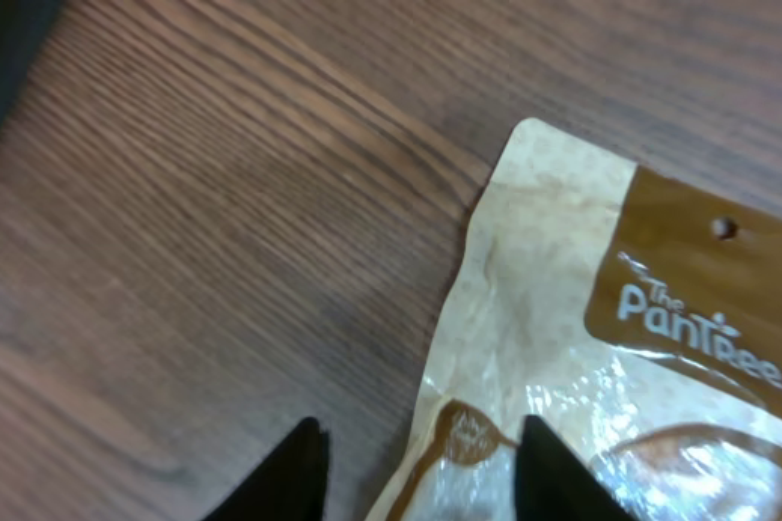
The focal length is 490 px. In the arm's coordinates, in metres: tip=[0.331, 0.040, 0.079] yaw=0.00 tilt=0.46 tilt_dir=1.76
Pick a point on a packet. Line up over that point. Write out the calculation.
Packet: pixel (662, 321)
Spot straight below the gripper: (430, 368)
Offset right in the picture ≈ 0.070 m
Offset up in the picture ≈ 0.020 m
Picture right, in the arm's axes = (cos(yaw), sin(yaw)) = (cos(0.00), sin(0.00)) = (1.000, 0.000)
Picture up, in the arm's axes = (-sin(yaw), cos(yaw)) = (0.000, 1.000)
Move = offset right × picture right + offset up × picture up = 0.070 × (1.000, 0.000) + 0.020 × (0.000, 1.000) = (0.070, 0.020) m
Target = tip + move = (0.331, 0.040) + (0.070, 0.020) = (0.401, 0.060) m
Length of the move = √(0.070² + 0.020²) = 0.073 m
Lined up to begin with (within 0.02 m)? 0.073 ≥ 0.02, so no
